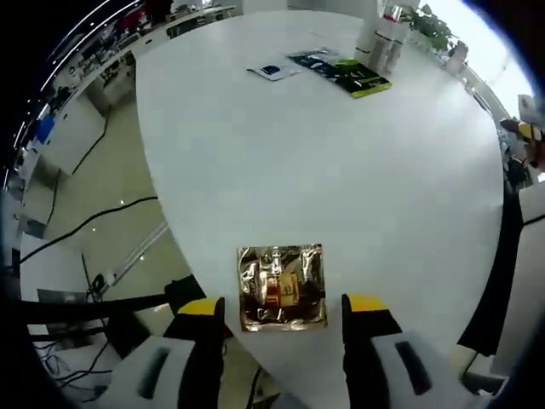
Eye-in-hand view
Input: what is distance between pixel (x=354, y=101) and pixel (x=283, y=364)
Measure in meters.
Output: Roughly 0.288 m.
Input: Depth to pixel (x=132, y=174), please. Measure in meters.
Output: Roughly 1.022 m.
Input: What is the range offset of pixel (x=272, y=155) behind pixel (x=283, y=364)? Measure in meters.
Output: Roughly 0.049 m.
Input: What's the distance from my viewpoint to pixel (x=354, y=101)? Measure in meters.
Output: Roughly 0.182 m.
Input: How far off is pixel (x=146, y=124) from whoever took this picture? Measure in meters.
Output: Roughly 0.179 m.
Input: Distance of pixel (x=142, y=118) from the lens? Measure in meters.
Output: Roughly 0.185 m.
